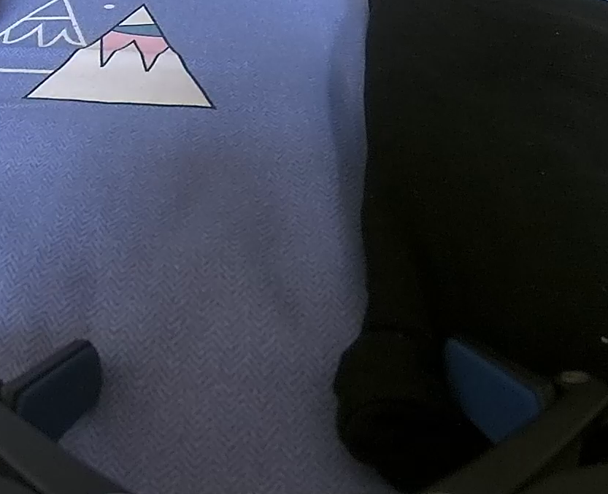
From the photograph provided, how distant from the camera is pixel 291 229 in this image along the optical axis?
20.0 cm

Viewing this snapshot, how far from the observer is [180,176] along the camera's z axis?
0.207m

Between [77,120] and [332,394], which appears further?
[77,120]

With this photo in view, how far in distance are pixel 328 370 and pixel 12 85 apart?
0.657 ft

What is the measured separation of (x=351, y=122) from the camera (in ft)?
0.813

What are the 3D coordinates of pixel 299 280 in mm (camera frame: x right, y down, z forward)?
(-1, 11, 185)

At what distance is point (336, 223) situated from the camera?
205 millimetres

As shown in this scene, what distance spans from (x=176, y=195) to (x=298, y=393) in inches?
3.49

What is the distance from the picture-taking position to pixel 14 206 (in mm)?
183

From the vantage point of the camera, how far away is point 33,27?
0.265 metres

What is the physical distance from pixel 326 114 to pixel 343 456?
0.519ft

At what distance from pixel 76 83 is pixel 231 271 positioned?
132 millimetres

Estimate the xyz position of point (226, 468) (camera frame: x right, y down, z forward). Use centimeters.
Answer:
(-2.1, 6.1, 13.9)

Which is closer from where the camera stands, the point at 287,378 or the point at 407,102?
the point at 287,378

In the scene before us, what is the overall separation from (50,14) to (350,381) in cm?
27.0

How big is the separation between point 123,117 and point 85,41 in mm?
74

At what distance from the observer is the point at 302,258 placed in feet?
0.628

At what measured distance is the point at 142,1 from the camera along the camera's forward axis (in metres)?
0.296

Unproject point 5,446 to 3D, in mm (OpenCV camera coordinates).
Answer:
(-45, 31, 70)

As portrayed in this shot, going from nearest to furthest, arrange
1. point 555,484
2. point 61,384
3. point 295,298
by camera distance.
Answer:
point 555,484 → point 61,384 → point 295,298

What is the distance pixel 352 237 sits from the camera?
202 mm

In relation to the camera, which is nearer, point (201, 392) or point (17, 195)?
point (201, 392)

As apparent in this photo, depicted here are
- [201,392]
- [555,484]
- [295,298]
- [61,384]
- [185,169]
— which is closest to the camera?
[555,484]
